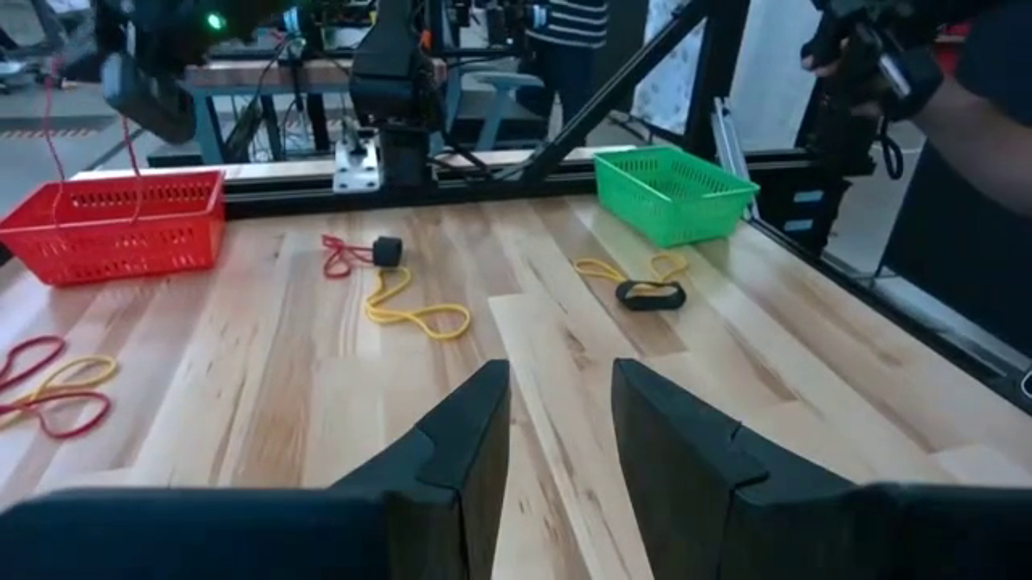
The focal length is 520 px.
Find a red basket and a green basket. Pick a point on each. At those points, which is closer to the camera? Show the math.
Red basket: at (99, 247), depth ≈ 41.1 cm
Green basket: at (665, 178), depth ≈ 63.3 cm
Compare the depths: 41.1 < 63.3
Answer: red basket
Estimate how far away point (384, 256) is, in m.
0.47
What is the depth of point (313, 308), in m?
0.42
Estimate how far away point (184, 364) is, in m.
0.35
